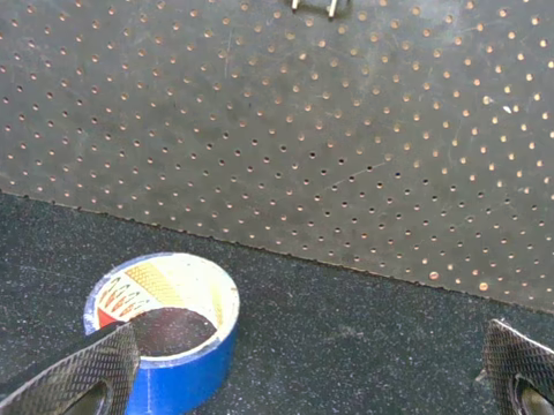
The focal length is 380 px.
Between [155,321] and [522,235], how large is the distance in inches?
13.10

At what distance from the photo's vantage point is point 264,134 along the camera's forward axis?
335mm

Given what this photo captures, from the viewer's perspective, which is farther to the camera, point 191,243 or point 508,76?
point 191,243

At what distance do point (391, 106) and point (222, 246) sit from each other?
0.21 meters

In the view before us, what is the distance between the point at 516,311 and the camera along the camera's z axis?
0.36 metres

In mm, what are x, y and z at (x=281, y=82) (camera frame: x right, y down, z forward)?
(4, -104, 315)

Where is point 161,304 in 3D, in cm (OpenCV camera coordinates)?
(-8.7, 7.4, 29.6)

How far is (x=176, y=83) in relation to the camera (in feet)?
1.09

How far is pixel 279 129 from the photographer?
1.088 ft

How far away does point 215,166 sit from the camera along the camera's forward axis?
35.8 centimetres

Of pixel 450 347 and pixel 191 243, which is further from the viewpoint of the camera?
pixel 191 243

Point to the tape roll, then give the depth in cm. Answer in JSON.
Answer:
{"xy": [164, 317], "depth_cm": 29.5}

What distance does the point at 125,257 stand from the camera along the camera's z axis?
344mm

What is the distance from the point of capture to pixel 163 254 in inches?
10.77

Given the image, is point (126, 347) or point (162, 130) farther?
point (162, 130)

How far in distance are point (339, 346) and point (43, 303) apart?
8.93 inches

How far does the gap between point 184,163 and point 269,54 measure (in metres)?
0.13

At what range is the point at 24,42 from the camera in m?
0.34
